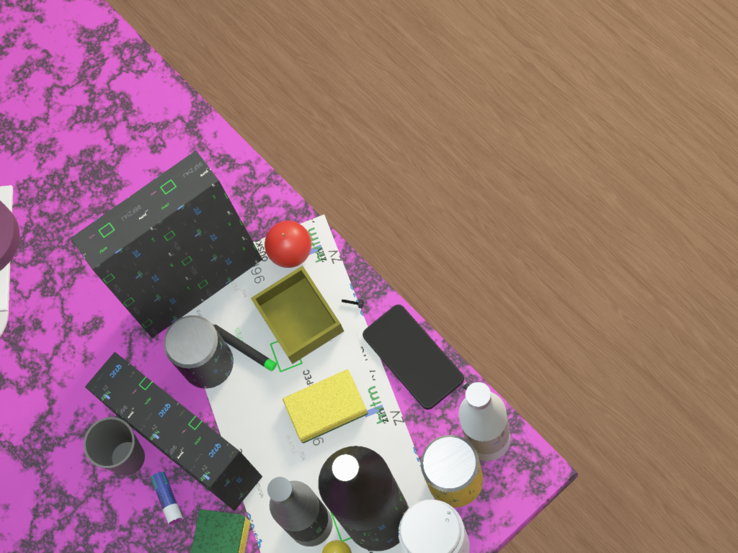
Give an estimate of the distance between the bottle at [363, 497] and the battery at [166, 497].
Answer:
0.39 meters.
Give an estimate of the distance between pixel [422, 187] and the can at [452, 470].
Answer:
1.29 meters.
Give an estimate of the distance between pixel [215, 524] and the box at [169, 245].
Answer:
0.38 meters.
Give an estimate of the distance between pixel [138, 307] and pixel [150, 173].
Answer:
0.28 meters.
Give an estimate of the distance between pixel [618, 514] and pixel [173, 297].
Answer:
1.15 meters.
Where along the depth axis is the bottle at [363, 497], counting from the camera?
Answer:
1.78 meters.
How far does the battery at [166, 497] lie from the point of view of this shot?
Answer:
2.06 meters.
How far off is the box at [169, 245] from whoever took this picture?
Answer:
1.97 meters.
